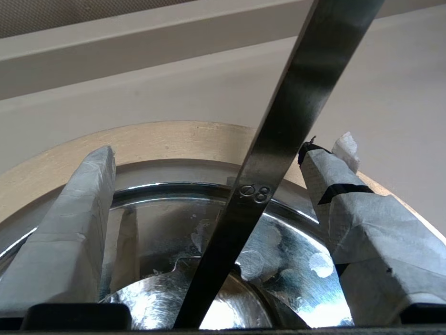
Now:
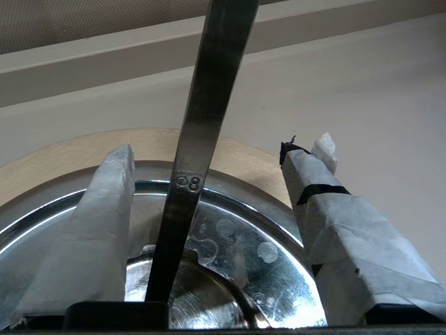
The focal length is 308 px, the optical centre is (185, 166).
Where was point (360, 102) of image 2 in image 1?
[423, 93]
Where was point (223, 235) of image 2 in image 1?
[269, 245]
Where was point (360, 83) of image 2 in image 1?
[423, 71]
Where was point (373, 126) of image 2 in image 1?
[439, 121]
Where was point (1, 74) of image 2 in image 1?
[17, 58]
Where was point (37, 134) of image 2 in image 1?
[57, 126]
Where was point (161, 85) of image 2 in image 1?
[195, 72]
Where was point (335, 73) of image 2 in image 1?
[393, 59]
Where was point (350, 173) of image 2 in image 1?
[415, 176]
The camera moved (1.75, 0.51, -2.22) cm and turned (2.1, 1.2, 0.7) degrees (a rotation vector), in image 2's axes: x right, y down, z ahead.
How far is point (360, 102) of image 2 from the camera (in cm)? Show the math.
In image 1: (423, 93)
Lens distortion: small
With the camera's turn undone = (423, 93) rotated by (-2.1, -1.2, -0.7) degrees = (410, 103)
Shift in x = 410 - 360 = 50 px
Pixels from centre = 410 - 185 = 225 px
Depth = (focal length · move right - pixels from centre · move ahead) / shift = (308 · 1.75 - 225 · (-2.22)) / 50 = (539 - (-499.5)) / 50 = 1038.5 / 50 = 20.8 cm
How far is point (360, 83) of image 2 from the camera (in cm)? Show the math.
In image 1: (423, 71)
Lens distortion: small
With the camera's turn undone = (423, 71) rotated by (-2.1, -1.2, -0.7) degrees = (409, 82)
Shift in x = 409 - 360 = 49 px
Pixels from centre = 409 - 185 = 224 px
Depth = (focal length · move right - pixels from centre · move ahead) / shift = (308 · 1.75 - 224 · (-2.22)) / 49 = (539 - (-497.28)) / 49 = 1036.28 / 49 = 21.1 cm
